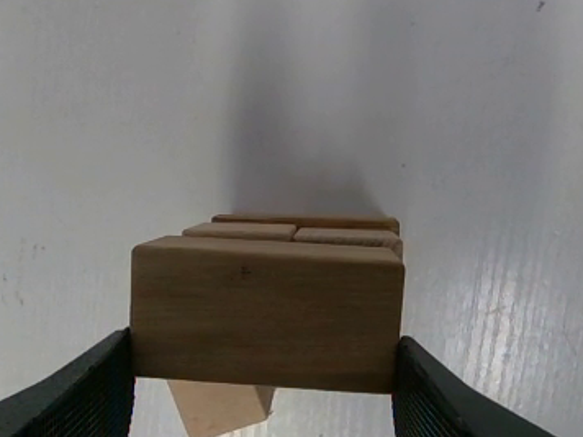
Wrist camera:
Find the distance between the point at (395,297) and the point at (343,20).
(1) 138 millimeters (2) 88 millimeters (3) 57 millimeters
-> 1
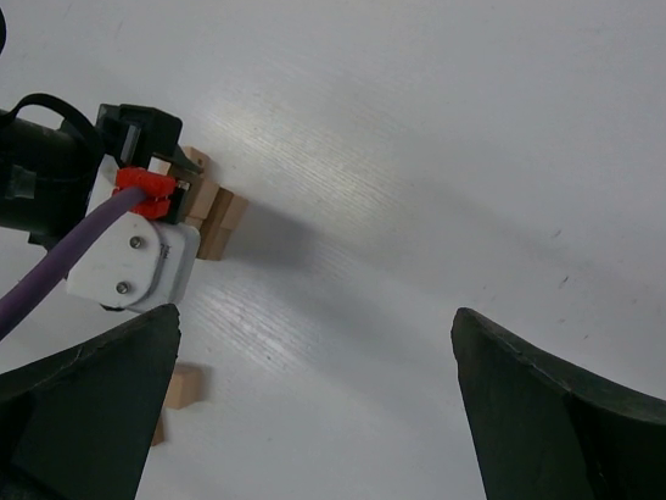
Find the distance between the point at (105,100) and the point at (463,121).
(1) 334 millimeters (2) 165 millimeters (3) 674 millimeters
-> 1
